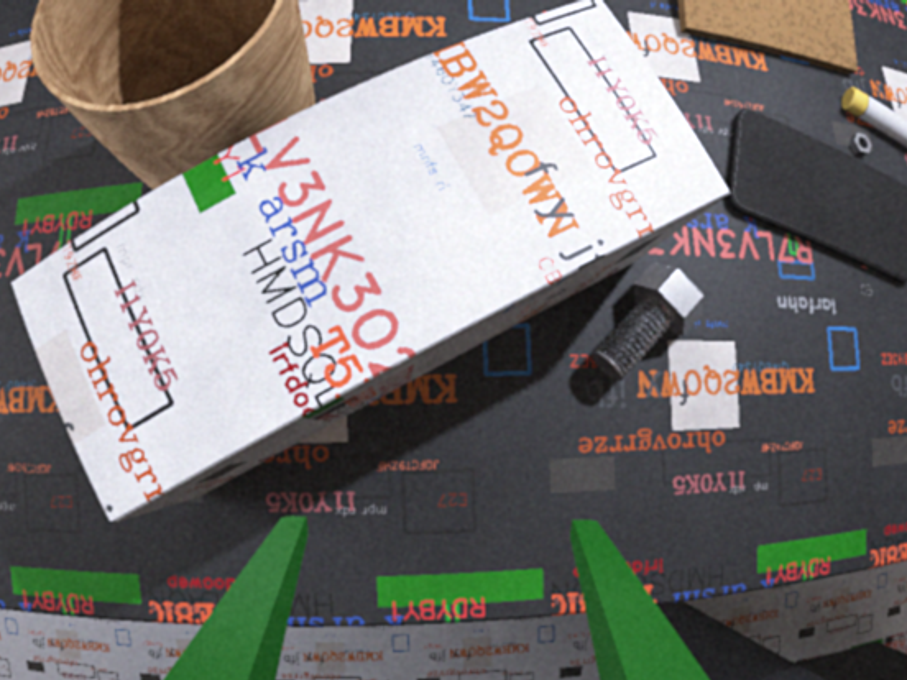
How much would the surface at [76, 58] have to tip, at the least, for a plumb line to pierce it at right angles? About 90°
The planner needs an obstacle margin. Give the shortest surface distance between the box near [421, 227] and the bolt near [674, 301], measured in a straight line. About 0.6 centimetres
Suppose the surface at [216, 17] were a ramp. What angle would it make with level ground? About 88°
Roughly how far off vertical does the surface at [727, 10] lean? About 78°
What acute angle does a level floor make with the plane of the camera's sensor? About 10°
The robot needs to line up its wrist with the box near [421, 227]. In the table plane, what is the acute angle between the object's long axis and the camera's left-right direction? About 29°
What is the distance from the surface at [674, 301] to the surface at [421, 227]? About 14.1 centimetres
